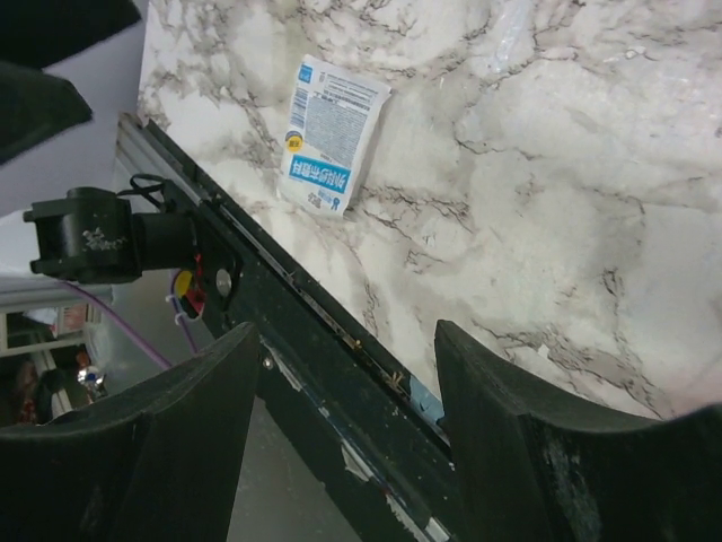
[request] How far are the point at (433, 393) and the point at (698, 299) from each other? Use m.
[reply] approximately 0.156 meters
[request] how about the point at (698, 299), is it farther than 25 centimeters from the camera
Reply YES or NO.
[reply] NO
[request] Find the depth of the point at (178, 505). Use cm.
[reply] approximately 8.4 centimeters
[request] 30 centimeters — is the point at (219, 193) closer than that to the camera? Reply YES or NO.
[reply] NO
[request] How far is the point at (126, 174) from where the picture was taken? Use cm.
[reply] approximately 65.9 centimeters
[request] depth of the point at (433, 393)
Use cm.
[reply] approximately 28.8 centimeters
